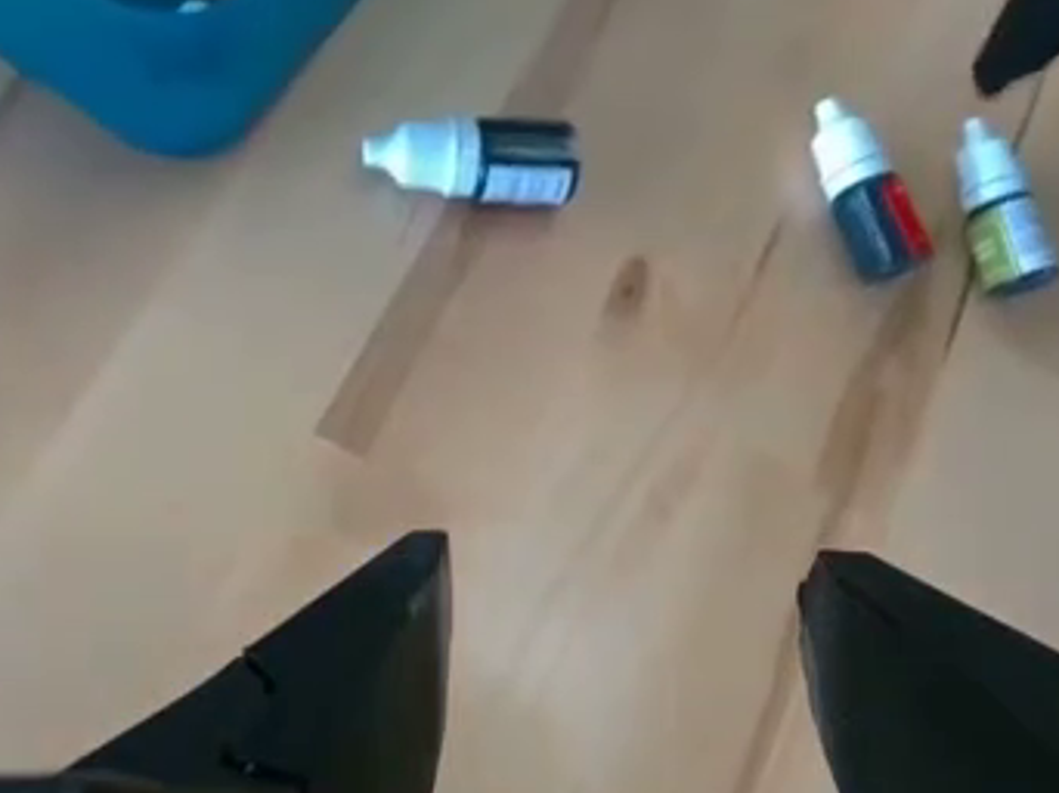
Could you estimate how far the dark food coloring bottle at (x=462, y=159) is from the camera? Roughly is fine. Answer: Around 22 cm.
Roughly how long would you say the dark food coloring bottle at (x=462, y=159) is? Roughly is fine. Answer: Around 5 cm.
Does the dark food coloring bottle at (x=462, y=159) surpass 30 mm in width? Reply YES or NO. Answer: NO.
